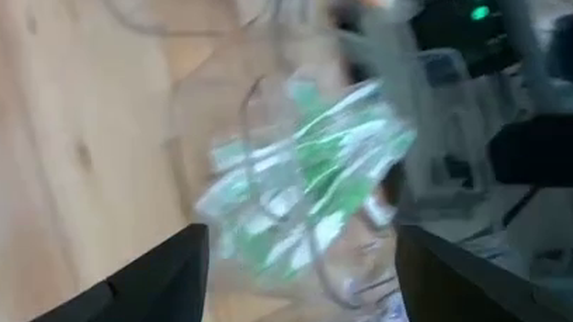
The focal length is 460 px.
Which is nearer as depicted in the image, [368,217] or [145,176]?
[145,176]

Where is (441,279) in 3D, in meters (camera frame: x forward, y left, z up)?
(0.085, -0.028, -0.022)

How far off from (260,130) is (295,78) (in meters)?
0.048

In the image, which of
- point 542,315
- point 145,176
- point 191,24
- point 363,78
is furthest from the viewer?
point 363,78

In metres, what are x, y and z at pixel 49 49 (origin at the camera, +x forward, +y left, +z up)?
(0.244, 0.131, 0.061)

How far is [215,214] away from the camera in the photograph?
0.922 ft

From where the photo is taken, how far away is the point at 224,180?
30.2 centimetres

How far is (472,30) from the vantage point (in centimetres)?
289.3

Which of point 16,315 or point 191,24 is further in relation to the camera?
point 191,24

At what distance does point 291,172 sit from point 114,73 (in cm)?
13.3

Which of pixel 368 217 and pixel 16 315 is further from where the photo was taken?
pixel 368 217

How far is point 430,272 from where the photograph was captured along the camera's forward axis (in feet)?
0.293

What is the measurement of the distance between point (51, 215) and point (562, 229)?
438.3 centimetres

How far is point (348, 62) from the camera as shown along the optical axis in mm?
474

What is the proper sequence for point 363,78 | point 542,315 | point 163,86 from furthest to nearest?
point 363,78
point 163,86
point 542,315

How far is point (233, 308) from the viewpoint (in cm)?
29.7

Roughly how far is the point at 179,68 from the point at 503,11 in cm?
293.2

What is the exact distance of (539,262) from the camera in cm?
359.7

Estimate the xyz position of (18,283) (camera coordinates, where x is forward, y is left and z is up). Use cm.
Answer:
(20.7, 12.7, -5.8)

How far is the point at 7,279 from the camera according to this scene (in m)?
0.204

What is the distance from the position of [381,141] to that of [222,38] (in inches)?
5.90

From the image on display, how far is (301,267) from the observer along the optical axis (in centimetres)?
29.1

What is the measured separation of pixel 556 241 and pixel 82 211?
14.254 ft
